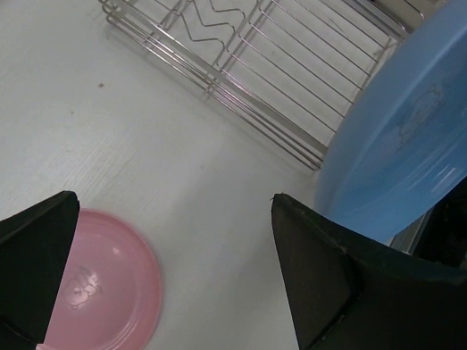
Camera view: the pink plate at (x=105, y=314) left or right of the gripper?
left
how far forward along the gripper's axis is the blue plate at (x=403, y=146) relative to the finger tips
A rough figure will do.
7 centimetres
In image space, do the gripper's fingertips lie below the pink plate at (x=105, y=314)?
no
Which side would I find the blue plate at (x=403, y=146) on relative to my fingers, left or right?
right
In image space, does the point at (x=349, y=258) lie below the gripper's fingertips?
yes
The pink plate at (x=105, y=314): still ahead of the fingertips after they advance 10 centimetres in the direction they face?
no
